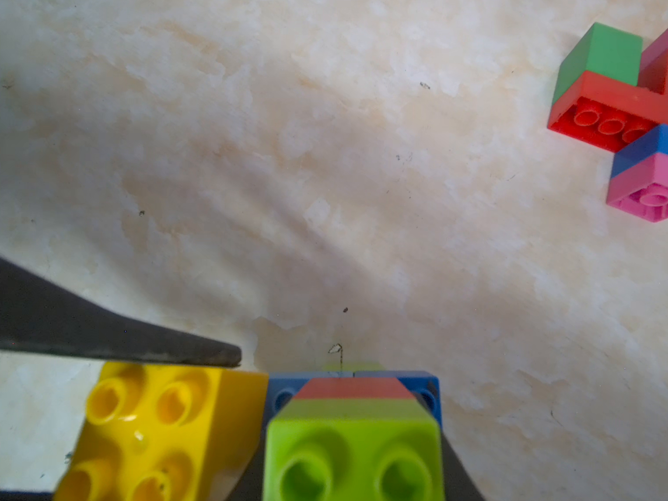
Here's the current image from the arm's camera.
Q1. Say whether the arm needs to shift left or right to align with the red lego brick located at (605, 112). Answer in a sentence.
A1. For alignment with the red lego brick located at (605, 112), the direction of travel is right.

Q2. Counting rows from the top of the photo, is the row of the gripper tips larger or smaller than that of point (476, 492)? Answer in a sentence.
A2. The row number is smaller for the gripper tips.

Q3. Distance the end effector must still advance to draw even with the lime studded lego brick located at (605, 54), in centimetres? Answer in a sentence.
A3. The approach depth from the fingertips to the lime studded lego brick located at (605, 54) is about 15.3 centimetres.

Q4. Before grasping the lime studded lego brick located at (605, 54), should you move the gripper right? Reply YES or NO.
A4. YES

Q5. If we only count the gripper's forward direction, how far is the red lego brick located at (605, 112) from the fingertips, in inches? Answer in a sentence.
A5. In the gripper's forward direction, the gap from the tips to the red lego brick located at (605, 112) measures 5.4 inches.

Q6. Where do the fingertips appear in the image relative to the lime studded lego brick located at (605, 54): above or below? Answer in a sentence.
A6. In the image, the fingertips are below the lime studded lego brick located at (605, 54).

